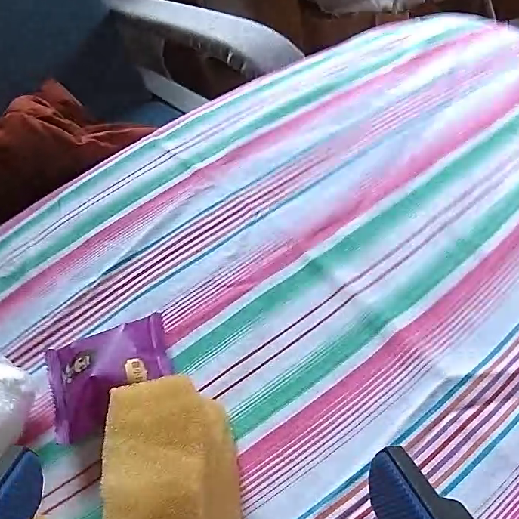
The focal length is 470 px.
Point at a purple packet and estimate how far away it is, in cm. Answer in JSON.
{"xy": [120, 356], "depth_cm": 21.1}
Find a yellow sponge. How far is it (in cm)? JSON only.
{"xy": [170, 475], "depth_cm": 14.4}
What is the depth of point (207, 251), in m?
0.269
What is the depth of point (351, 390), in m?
0.199
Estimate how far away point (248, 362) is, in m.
0.222
